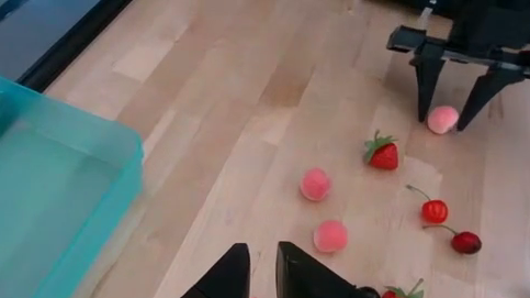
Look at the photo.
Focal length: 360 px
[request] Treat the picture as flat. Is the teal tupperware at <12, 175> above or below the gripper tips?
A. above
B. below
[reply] A
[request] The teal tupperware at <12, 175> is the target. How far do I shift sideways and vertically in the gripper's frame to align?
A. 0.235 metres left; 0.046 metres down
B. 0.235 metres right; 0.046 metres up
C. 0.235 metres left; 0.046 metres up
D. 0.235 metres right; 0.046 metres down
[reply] A
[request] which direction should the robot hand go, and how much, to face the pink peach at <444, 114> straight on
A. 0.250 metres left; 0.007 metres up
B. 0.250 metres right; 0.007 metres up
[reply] B
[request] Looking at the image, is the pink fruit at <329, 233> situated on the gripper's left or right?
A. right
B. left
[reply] A
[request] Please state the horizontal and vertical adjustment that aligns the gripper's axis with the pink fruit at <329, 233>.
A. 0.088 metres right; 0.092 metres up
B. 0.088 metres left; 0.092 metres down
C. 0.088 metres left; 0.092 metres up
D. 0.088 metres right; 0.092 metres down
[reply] D
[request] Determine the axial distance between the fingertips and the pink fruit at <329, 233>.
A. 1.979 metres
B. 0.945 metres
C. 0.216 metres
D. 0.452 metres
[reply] C
